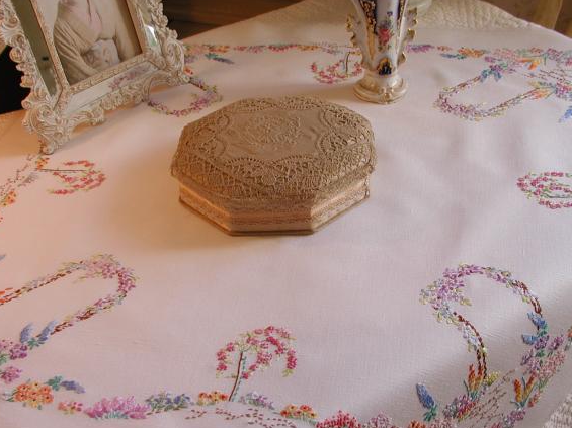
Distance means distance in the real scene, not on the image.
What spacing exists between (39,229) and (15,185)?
0.11 m

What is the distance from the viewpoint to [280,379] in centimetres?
59

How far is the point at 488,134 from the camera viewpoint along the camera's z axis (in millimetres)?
864

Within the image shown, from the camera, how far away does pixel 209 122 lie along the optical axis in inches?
31.4

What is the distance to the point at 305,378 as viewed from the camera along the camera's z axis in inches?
23.0

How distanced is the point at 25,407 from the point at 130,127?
1.52ft

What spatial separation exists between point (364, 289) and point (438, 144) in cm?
29

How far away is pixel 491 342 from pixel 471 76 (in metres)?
0.50

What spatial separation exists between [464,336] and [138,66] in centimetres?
62

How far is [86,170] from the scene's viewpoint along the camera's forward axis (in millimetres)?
857

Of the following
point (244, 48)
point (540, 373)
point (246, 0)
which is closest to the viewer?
point (540, 373)

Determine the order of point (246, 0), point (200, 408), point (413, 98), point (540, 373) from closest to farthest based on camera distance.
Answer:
1. point (200, 408)
2. point (540, 373)
3. point (413, 98)
4. point (246, 0)

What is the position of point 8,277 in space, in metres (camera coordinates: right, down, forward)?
(-0.30, 0.07, 0.70)

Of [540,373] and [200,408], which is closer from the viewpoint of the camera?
[200,408]

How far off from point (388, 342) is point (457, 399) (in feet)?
0.29

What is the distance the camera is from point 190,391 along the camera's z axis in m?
0.58

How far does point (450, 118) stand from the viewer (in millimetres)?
904

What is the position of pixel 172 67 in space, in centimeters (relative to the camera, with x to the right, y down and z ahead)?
(-18, -23, 99)

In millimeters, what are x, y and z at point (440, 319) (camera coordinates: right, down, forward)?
(152, 104, 631)

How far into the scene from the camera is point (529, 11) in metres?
1.47

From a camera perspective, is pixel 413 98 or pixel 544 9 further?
pixel 544 9

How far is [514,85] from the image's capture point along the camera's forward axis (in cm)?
96

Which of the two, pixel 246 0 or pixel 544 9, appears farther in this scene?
pixel 246 0
